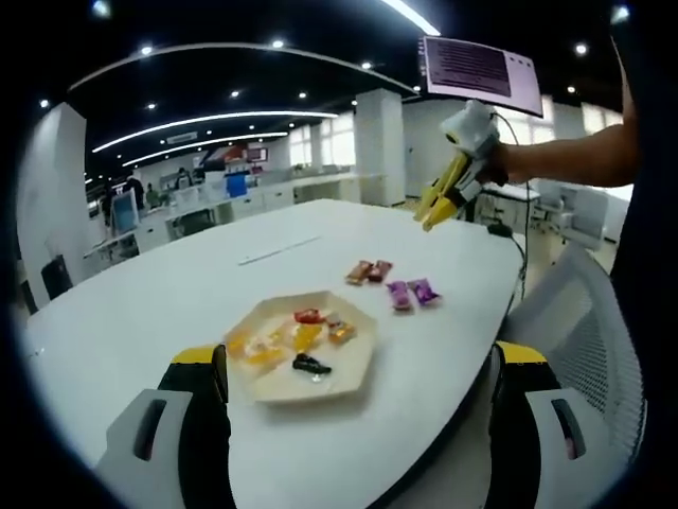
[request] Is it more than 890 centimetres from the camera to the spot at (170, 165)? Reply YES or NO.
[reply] NO
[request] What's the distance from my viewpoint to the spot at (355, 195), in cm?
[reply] 363.5 centimetres
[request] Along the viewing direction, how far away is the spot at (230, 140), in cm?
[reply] 525.2 centimetres
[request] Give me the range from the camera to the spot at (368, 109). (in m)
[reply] 4.277 metres
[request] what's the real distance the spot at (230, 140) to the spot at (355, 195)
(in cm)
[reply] 461.1 centimetres
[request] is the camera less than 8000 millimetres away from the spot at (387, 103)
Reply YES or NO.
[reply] YES
